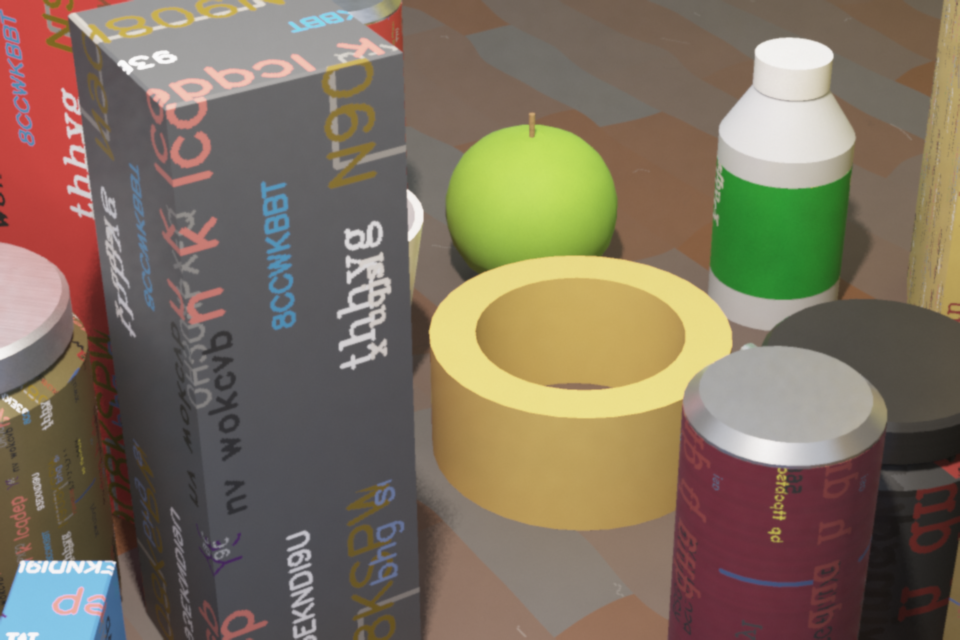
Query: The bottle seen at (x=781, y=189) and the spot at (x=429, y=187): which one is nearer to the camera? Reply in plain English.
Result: It's the bottle seen at (x=781, y=189).
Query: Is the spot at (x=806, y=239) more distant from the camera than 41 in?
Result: no
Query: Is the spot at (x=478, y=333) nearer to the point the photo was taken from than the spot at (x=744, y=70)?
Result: yes
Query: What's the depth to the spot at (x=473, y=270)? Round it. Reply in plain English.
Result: 32 in, roughly.
